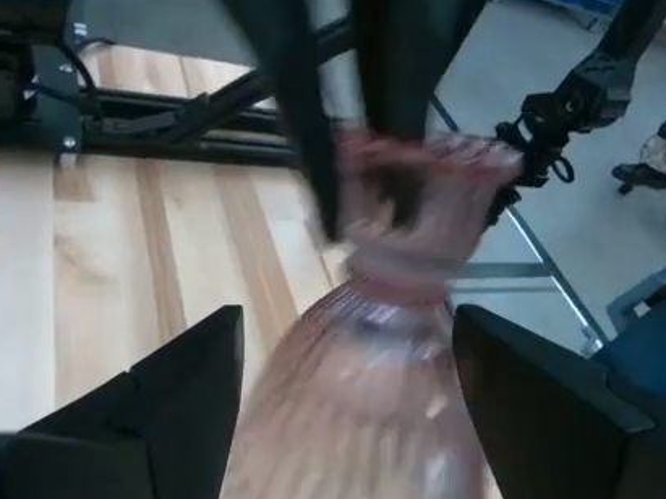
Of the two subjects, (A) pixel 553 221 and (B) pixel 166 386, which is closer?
(B) pixel 166 386

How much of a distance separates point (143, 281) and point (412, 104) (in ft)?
1.226

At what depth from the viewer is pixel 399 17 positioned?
0.364 feet

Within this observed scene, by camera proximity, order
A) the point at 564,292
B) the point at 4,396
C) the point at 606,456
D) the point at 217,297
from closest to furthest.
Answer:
the point at 606,456 → the point at 4,396 → the point at 217,297 → the point at 564,292

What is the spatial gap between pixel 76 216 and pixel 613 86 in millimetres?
570

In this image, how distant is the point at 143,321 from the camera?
0.411 meters

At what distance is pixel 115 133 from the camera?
52.6cm

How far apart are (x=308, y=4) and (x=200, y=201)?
43.9 centimetres

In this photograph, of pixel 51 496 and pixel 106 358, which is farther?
pixel 106 358

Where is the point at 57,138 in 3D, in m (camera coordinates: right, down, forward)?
(-0.263, -0.106, 0.484)

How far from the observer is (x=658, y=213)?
8.999 ft

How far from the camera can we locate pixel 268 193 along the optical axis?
57.9 centimetres

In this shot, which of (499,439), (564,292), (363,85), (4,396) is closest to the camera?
(499,439)

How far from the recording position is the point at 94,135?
514 mm

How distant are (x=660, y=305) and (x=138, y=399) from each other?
1.378 m

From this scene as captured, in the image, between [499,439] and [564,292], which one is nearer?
[499,439]

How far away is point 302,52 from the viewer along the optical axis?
0.381ft

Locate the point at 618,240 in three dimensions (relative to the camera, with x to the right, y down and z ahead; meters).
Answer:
(1.269, -0.041, 2.400)

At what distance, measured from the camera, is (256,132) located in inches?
24.17

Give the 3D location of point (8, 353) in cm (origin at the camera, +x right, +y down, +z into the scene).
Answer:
(-22.6, 7.3, 35.3)

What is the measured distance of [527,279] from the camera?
6.587 ft

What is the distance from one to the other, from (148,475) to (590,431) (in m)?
0.053
